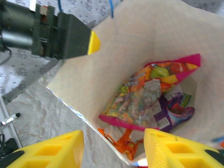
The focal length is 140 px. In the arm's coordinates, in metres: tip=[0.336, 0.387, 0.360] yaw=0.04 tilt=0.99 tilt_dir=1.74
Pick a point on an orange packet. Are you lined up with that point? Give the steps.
Orange packet: pixel (122, 140)
Spot straight below the gripper: (137, 155)
Offset right in the image ≈ -0.034 m
Offset up in the image ≈ 0.037 m
Image right, in the arm's axes = (cos(yaw), sin(yaw)) = (cos(0.04), sin(0.04)) = (0.999, 0.040)
Image up, in the arm's axes = (-sin(yaw), cos(yaw)) = (-0.040, 0.999)
Move = offset right × image right + offset up × image up = -0.034 × (0.999, 0.040) + 0.037 × (-0.040, 0.999) = (-0.035, 0.036) m
New position = tip + move = (0.336, 0.387) + (-0.035, 0.036) = (0.301, 0.423) m
Distance to move = √((-0.035)² + 0.036²) = 0.050 m
Lined up (within 0.02 m)? 0.050 ≥ 0.02, so no
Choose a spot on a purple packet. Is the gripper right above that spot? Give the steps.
Purple packet: pixel (176, 112)
Spot straight below the gripper: (137, 155)
Offset right in the image ≈ 0.104 m
Offset up in the image ≈ 0.086 m
Image right, in the arm's axes = (cos(yaw), sin(yaw)) = (cos(0.04), sin(0.04)) = (0.999, 0.040)
Image up, in the arm's axes = (-sin(yaw), cos(yaw)) = (-0.040, 0.999)
Move = offset right × image right + offset up × image up = 0.104 × (0.999, 0.040) + 0.086 × (-0.040, 0.999) = (0.100, 0.090) m
New position = tip + move = (0.336, 0.387) + (0.100, 0.090) = (0.436, 0.477) m
Distance to move = √(0.100² + 0.090²) = 0.135 m
Lined up (within 0.02 m)? 0.135 ≥ 0.02, so no
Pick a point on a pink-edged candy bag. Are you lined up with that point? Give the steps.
Pink-edged candy bag: pixel (150, 94)
Spot straight below the gripper: (137, 155)
Offset right in the image ≈ 0.050 m
Offset up in the image ≈ 0.135 m
Image right, in the arm's axes = (cos(yaw), sin(yaw)) = (cos(0.04), sin(0.04)) = (0.999, 0.040)
Image up, in the arm's axes = (-sin(yaw), cos(yaw)) = (-0.040, 0.999)
Move = offset right × image right + offset up × image up = 0.050 × (0.999, 0.040) + 0.135 × (-0.040, 0.999) = (0.045, 0.137) m
New position = tip + move = (0.336, 0.387) + (0.045, 0.137) = (0.381, 0.524) m
Distance to move = √(0.045² + 0.137²) = 0.144 m
Lined up (within 0.02 m)? 0.144 ≥ 0.02, so no
